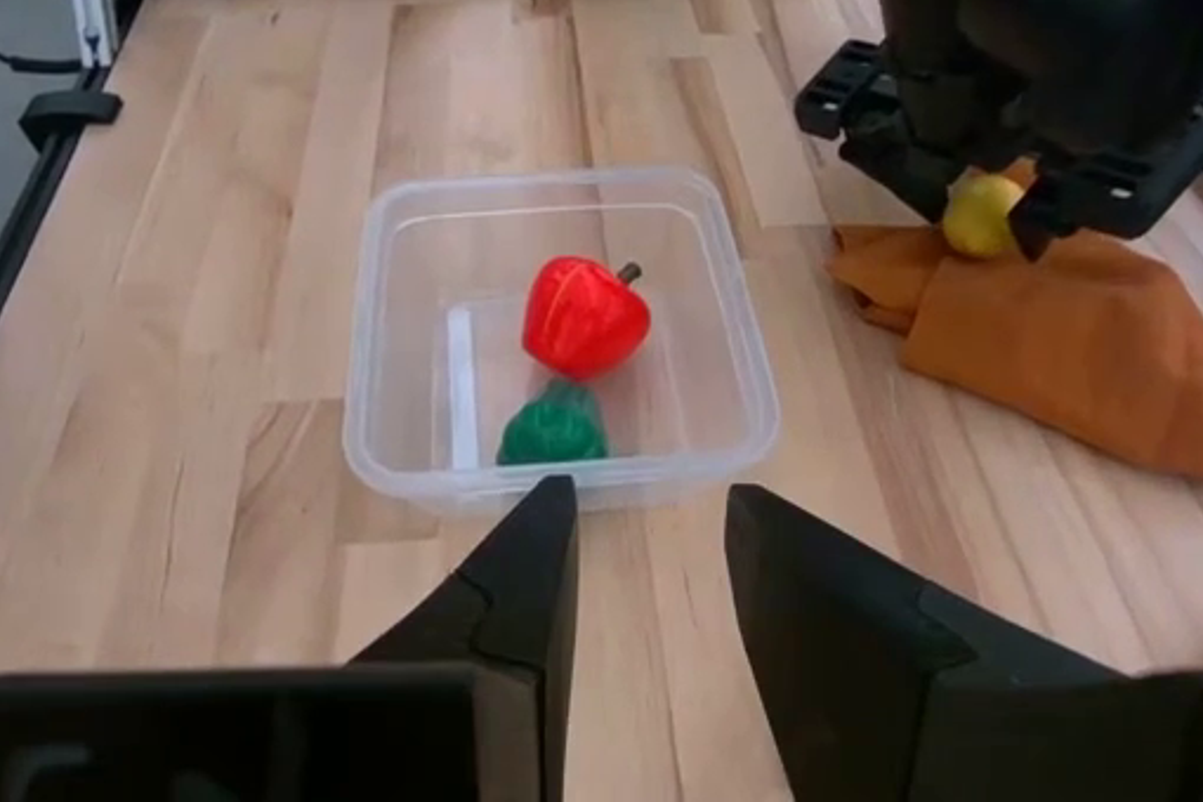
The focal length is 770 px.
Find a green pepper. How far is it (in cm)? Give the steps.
Pixel: (553, 435)
Edges: (508, 423), (599, 417)
Span in the image = √((599 − 508)² + (423 − 417)²) = 91 px
True span ≈ 3.9 cm
Depth = focal length × true span ÷ span in the image = 770 × 3.9 ÷ 91 = 33.0 cm
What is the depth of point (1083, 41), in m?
0.245
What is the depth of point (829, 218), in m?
0.460
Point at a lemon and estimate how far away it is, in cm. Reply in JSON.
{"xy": [982, 196], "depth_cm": 41.1}
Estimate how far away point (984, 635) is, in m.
0.065
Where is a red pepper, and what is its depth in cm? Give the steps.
Pixel: (588, 314)
Edges: (527, 314), (646, 326)
Span in the image = √((646 − 527)² + (326 − 314)²) = 120 px
True span ≈ 5.7 cm
Depth = focal length × true span ÷ span in the image = 770 × 5.7 ÷ 120 = 36.6 cm
